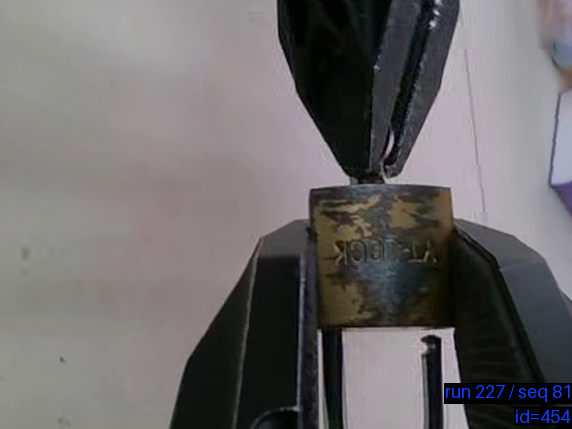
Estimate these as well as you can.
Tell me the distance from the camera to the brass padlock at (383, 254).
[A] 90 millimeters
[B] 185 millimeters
A
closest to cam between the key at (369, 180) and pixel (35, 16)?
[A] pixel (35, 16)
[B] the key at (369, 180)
B
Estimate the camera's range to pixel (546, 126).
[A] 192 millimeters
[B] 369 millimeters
B
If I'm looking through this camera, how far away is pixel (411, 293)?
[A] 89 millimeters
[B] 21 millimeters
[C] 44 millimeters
A
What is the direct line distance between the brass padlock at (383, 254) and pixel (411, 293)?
7 millimeters
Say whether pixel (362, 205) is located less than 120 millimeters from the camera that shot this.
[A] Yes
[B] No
A
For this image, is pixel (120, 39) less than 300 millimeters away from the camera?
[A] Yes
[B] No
A
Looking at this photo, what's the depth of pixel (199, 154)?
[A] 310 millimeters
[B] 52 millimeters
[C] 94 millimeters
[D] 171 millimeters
D
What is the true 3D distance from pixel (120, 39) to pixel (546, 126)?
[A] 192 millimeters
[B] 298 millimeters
B
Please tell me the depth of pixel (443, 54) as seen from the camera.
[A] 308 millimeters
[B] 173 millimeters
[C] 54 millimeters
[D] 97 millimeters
D
